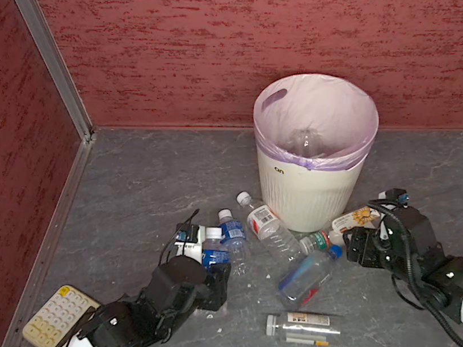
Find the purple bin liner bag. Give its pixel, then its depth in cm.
(312, 121), 103.9 cm
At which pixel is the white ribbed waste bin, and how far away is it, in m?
(300, 199), 0.899 m
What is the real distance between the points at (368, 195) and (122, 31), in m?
0.757
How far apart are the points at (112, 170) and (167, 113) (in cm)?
23.6
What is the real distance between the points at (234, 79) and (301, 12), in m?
0.263
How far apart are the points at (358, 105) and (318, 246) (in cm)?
33.5
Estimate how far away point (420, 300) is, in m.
0.586
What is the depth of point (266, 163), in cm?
86.2
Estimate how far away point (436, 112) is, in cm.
121.9
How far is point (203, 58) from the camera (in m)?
1.073
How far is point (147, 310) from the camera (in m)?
0.569
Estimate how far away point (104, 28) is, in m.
1.012
